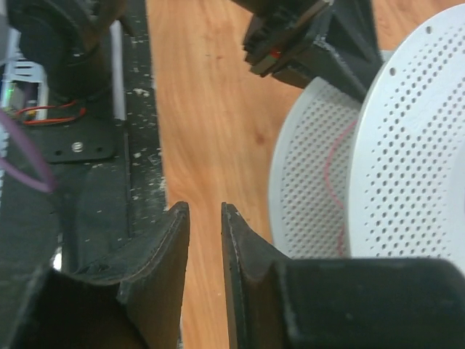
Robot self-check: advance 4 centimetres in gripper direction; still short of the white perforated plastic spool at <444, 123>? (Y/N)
N
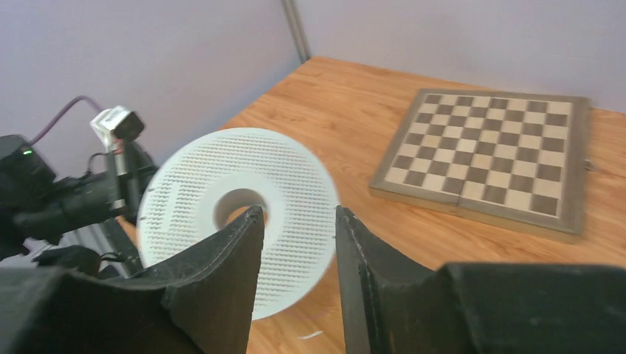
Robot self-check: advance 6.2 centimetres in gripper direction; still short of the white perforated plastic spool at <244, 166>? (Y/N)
Y
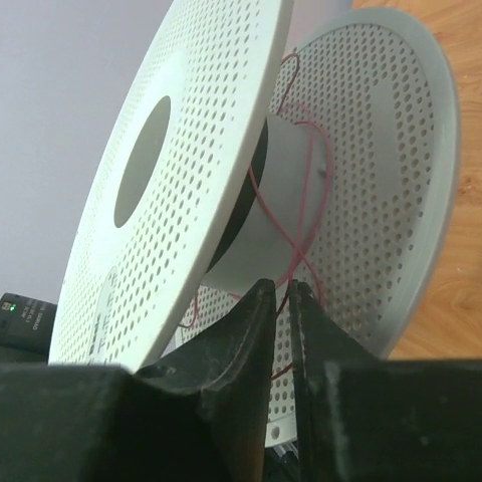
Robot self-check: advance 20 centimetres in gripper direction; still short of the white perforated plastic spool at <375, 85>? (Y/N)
N
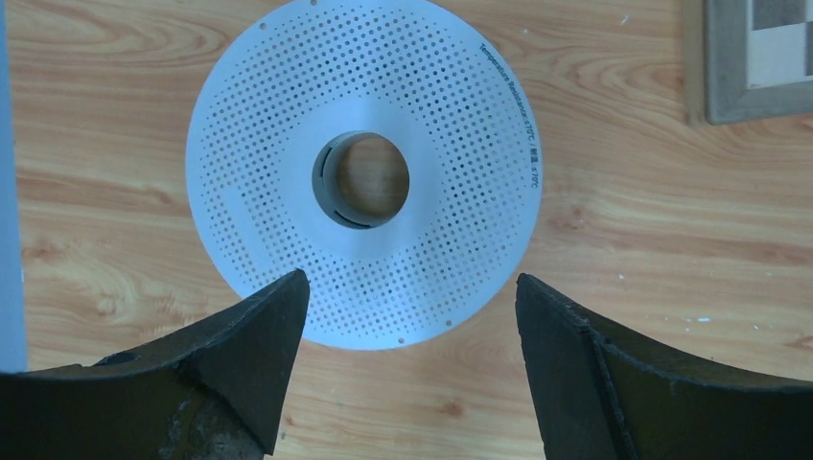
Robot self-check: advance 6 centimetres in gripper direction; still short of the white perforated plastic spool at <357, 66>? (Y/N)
Y
